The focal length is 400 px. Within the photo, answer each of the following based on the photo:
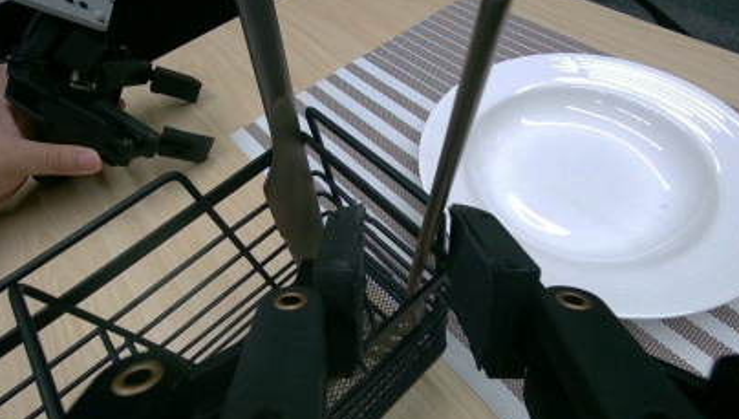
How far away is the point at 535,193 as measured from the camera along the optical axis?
0.889 feet

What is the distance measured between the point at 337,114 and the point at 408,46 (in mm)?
112

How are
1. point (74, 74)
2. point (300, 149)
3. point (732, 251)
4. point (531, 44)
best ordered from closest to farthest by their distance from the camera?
point (300, 149) < point (732, 251) < point (74, 74) < point (531, 44)

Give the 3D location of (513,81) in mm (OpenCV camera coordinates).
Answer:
(110, -98, 301)

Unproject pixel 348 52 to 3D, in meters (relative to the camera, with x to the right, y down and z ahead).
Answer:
(-0.021, -0.158, 0.399)

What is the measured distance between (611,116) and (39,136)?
1.374 ft

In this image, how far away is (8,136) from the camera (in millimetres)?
271

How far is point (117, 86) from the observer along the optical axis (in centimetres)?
32.6

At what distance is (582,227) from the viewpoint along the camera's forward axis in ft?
0.825

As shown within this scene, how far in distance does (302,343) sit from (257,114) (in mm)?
334

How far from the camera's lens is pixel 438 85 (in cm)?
35.5

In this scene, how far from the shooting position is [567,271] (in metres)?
0.217

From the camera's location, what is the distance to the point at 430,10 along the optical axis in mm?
426

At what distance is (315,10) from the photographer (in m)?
0.453

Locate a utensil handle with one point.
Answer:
(461, 127)

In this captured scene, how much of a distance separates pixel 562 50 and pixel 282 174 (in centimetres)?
32.8

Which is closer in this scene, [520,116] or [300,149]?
[300,149]

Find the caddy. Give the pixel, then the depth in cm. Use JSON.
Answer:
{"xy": [150, 246], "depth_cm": 13.5}
